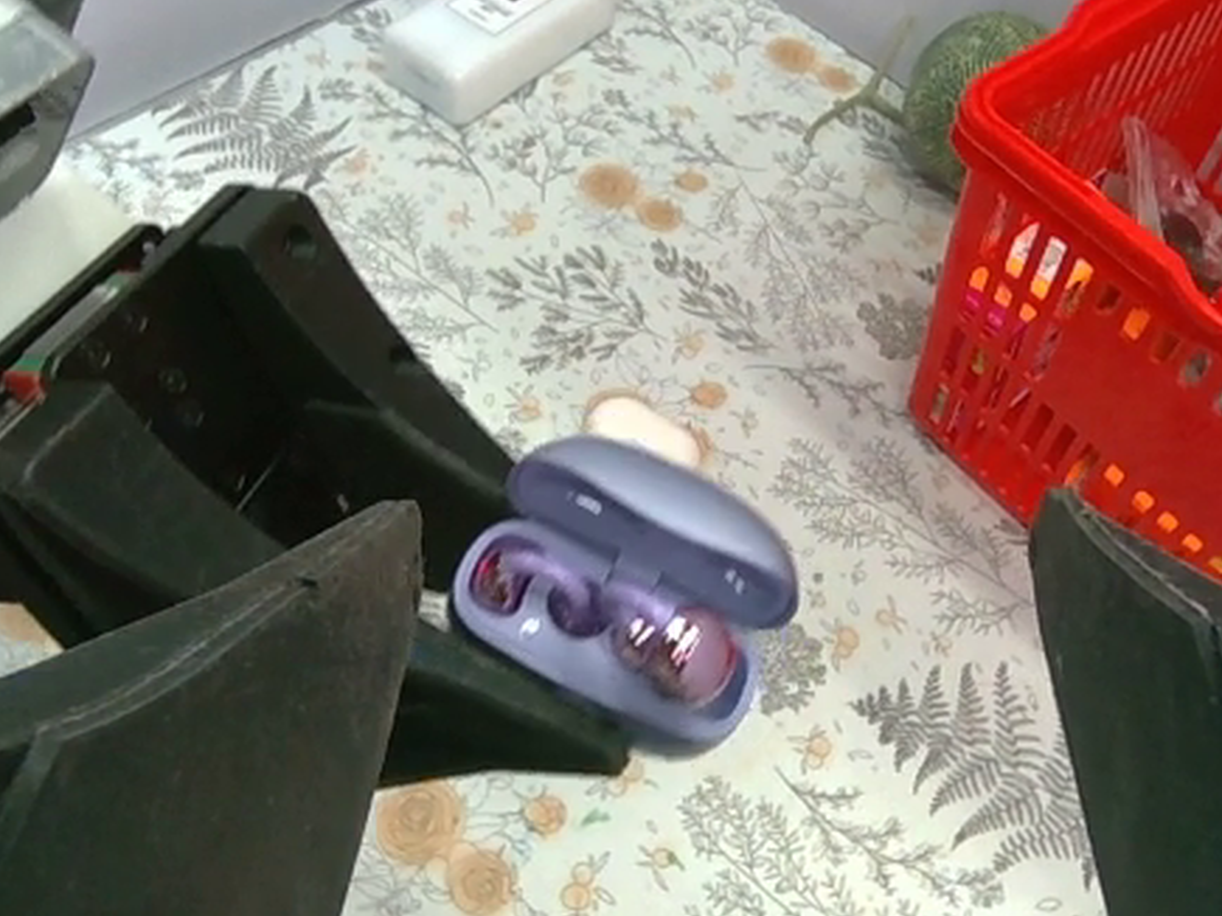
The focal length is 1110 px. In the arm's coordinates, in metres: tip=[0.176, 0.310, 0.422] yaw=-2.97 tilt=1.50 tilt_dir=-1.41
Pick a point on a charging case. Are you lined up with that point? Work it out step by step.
Charging case: at (619, 512)
Spot straight below the gripper: (679, 708)
Offset right in the image ≈ -0.014 m
Offset up in the image ≈ 0.032 m
Image right, in the arm's axes = (cos(yaw), sin(yaw)) = (cos(-2.97), sin(-2.97)) = (-0.985, -0.171)
Image up, in the arm's axes = (-sin(yaw), cos(yaw)) = (0.171, -0.985)
Move = offset right × image right + offset up × image up = -0.014 × (-0.985, -0.171) + 0.032 × (0.171, -0.985) = (0.019, -0.029) m
Target = tip + move = (0.176, 0.310) + (0.019, -0.029) = (0.195, 0.281) m
Distance to move = √(0.019² + (-0.029)²) = 0.035 m
Lined up (within 0.02 m)? 0.035 ≥ 0.02, so no
